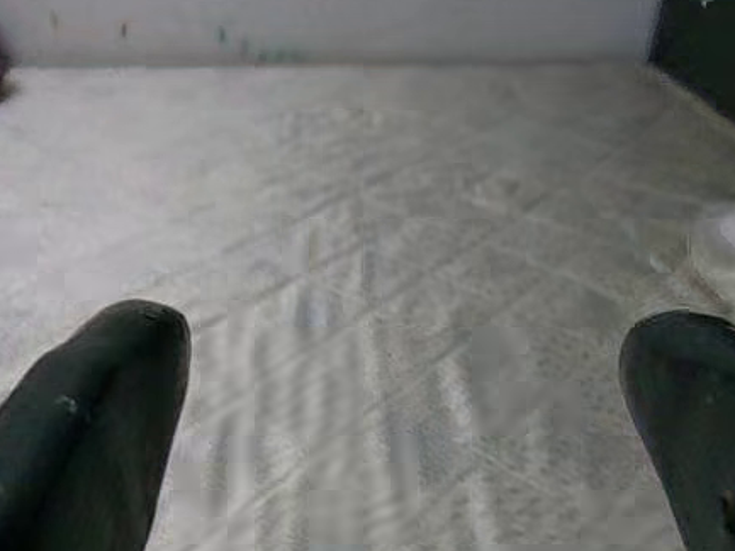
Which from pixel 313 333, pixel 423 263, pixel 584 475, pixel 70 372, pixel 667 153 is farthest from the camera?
pixel 667 153

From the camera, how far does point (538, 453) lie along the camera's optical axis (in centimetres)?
54.8

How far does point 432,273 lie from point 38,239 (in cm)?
45.3

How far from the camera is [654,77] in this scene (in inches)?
50.61

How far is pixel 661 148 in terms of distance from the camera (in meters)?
1.038

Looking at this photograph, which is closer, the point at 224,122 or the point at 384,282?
the point at 384,282

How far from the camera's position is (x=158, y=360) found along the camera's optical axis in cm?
9.0

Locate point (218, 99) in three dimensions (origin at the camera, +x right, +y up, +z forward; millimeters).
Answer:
(-250, 295, 1172)

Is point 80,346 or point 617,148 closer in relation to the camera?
point 80,346

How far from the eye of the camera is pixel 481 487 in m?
0.517

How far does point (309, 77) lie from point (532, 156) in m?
0.470

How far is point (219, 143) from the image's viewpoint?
1022mm

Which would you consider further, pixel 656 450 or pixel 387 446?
pixel 387 446

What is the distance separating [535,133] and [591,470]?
2.160 ft

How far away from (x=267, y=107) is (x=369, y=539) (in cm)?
82.2

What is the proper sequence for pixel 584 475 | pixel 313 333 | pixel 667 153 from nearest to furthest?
pixel 584 475
pixel 313 333
pixel 667 153

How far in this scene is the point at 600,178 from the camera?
0.951 m

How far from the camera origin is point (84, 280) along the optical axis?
73.2 centimetres

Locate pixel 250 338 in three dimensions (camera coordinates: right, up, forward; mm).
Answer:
(-111, -60, 657)

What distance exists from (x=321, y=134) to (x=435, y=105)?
0.222 metres

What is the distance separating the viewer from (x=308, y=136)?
41.17 inches

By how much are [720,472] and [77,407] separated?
70mm

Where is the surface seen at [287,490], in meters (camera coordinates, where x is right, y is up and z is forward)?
(-0.059, -0.161, 0.512)
